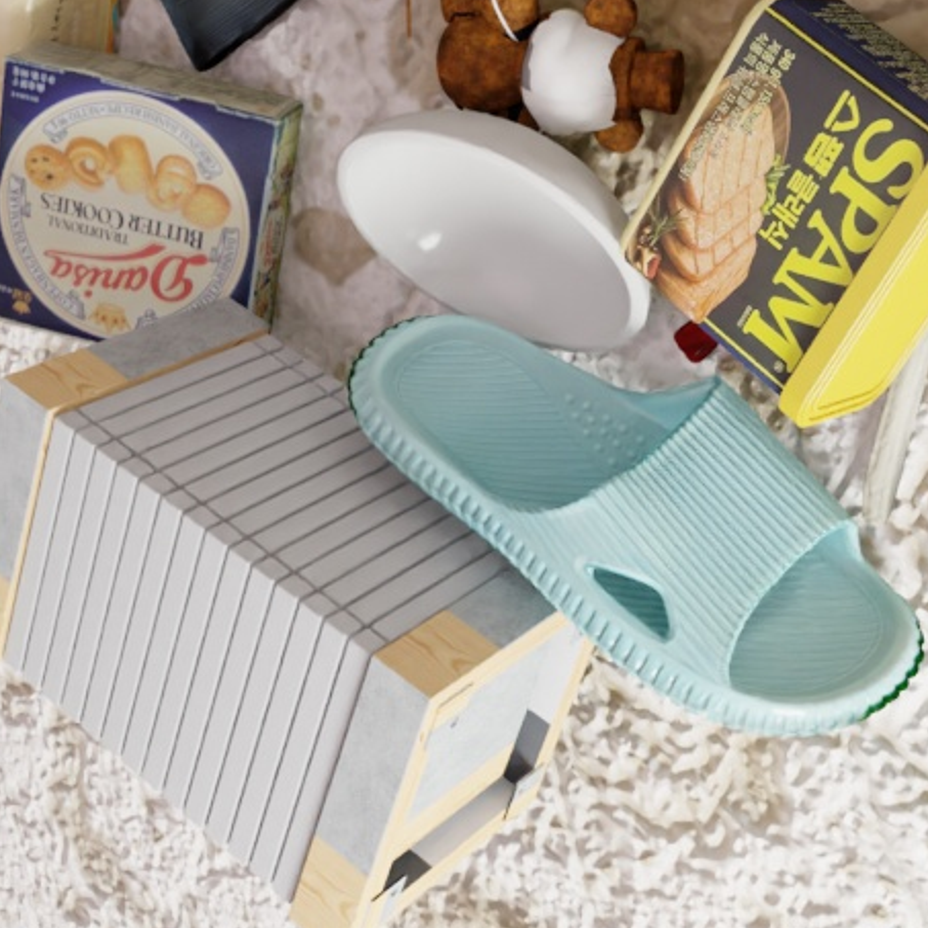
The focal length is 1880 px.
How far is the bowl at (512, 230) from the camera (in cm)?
82.1
